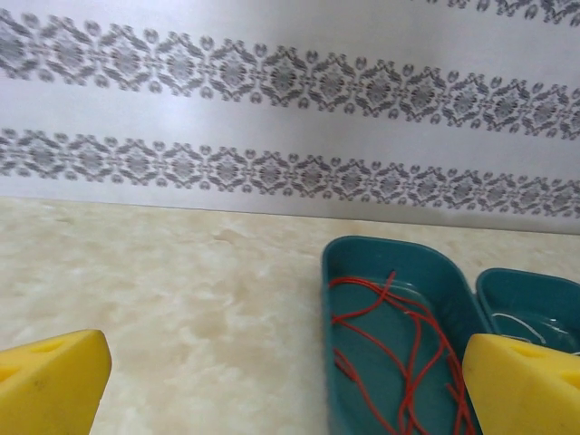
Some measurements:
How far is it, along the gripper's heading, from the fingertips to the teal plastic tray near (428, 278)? 294 mm
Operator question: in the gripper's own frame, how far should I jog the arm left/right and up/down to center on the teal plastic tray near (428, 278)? Right by 175 mm and down by 184 mm
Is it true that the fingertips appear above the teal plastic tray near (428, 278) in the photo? No
